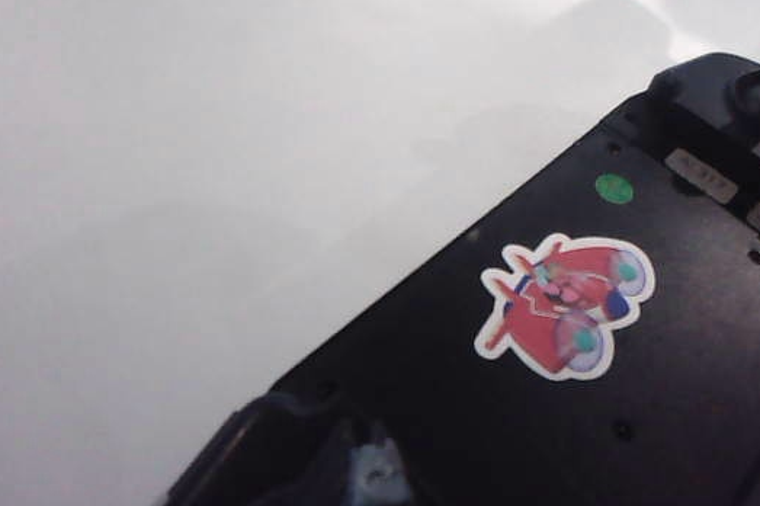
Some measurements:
does the tool need to go right to center on the red cartoon sticker
Yes or no? yes
Measured only along the gripper's pointing direction, how far away from the fingertips is the red cartoon sticker, in m? Around 0.056 m forward.
